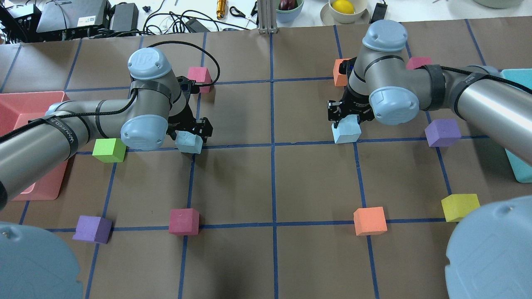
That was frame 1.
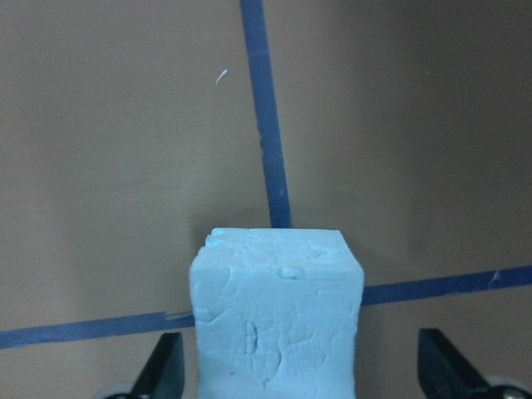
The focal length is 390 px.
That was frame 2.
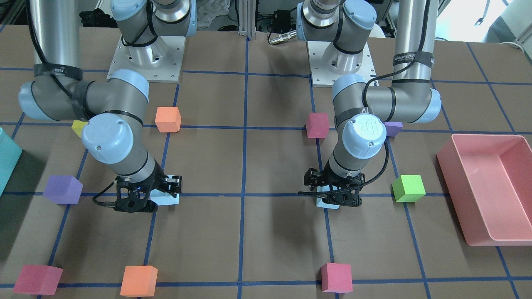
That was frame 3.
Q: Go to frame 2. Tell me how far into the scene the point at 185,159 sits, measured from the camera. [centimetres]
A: 18.2cm
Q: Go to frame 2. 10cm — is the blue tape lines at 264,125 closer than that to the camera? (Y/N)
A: N
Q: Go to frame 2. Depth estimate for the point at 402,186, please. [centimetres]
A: 18.2cm
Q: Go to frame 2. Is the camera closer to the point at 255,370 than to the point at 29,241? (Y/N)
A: Y
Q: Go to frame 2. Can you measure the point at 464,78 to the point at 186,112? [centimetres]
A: 12.7cm
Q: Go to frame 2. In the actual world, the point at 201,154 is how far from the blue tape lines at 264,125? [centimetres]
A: 3.3cm
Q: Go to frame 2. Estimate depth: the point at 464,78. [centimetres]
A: 17.3cm
